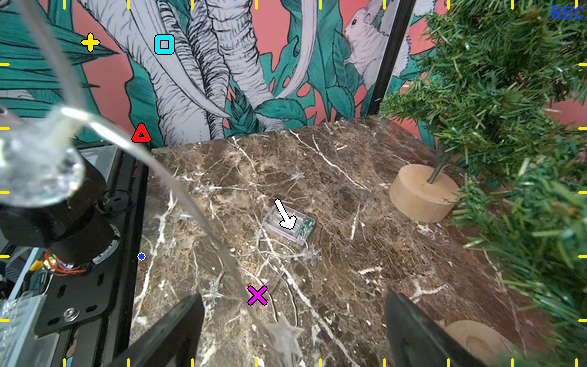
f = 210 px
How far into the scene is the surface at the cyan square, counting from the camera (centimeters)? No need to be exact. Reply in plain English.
About 43 cm.
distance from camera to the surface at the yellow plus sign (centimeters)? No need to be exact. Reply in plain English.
Estimated at 39 cm.
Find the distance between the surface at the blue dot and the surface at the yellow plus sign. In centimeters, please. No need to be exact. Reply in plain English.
About 39 cm apart.
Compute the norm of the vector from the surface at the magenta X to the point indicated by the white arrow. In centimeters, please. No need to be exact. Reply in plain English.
Close to 11 cm.
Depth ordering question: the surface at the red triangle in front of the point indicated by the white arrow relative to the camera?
No.
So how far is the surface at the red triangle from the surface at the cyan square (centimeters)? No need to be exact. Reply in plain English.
Approximately 21 cm.
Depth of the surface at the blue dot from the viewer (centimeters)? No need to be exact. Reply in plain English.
Its depth is about 30 cm.
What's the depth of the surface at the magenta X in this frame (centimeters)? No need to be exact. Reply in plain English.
It's roughly 28 cm from the lens.
